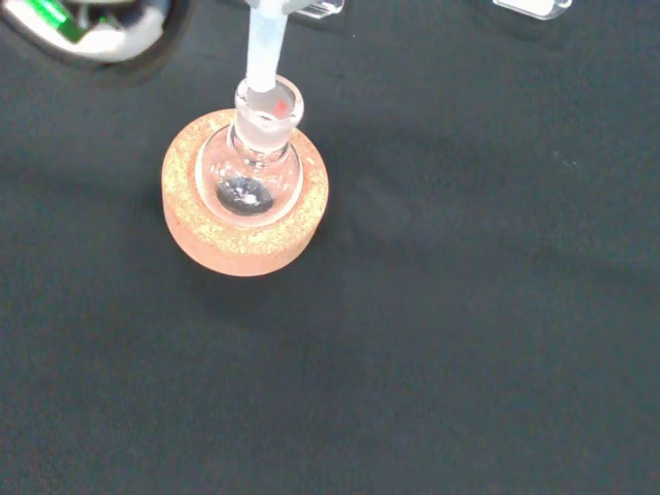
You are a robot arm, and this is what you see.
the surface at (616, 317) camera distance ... 35.4 centimeters.
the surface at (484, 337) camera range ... 33.1 centimeters.
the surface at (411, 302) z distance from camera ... 32.8 centimeters.
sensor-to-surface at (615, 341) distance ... 34.8 centimeters.
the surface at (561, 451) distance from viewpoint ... 31.8 centimeters.
